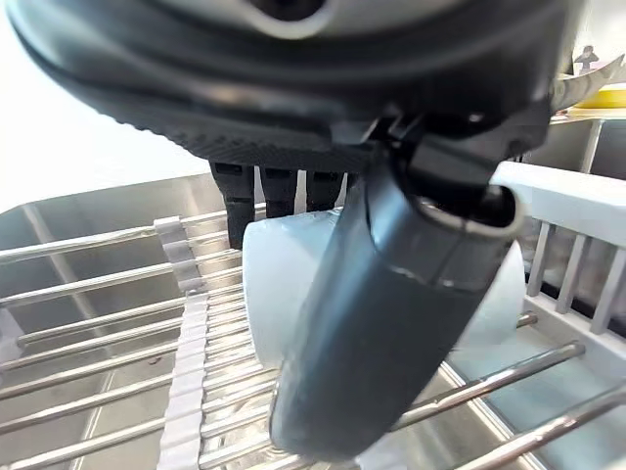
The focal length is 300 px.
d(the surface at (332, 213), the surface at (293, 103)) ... 2.6 inches
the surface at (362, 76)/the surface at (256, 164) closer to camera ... The surface at (362, 76)
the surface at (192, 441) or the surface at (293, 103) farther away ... The surface at (192, 441)
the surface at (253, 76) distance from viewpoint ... 1.8 inches
